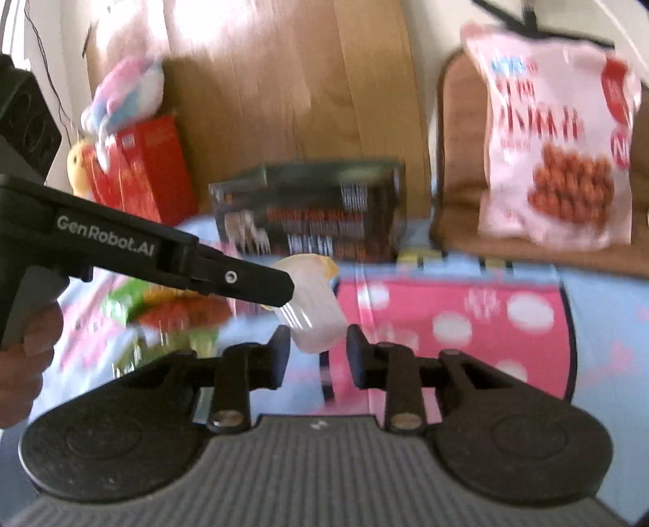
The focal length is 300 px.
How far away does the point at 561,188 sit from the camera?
216 millimetres

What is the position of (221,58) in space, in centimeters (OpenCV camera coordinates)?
(-15.1, -31.9, 37.6)

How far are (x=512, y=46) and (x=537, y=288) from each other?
232 mm

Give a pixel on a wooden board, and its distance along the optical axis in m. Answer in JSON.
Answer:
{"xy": [284, 81], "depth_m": 0.367}

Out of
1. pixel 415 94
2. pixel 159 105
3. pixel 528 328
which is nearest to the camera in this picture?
pixel 528 328

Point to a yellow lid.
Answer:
[329, 267]

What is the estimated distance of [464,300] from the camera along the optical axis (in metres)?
0.207

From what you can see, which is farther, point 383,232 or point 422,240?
point 422,240

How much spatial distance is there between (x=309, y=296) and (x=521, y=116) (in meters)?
0.259

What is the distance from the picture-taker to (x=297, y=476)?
43mm

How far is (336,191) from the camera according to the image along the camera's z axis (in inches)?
10.04

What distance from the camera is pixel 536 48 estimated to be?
7.08 inches

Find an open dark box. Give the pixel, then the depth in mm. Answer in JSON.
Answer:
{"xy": [312, 215], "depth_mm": 274}

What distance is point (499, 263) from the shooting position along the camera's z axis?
0.240m

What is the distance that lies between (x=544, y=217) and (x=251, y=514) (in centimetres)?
32.7

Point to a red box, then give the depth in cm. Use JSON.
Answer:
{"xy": [142, 170], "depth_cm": 41.3}

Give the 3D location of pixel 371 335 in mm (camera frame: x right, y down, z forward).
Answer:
(35, 47, 193)

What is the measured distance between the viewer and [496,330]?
173 millimetres

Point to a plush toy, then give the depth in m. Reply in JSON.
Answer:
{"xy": [117, 97], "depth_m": 0.337}

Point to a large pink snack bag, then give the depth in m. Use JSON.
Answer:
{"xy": [555, 162], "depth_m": 0.209}

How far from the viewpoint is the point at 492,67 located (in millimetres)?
214

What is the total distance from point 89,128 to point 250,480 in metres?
0.604

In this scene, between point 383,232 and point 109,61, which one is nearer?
point 383,232
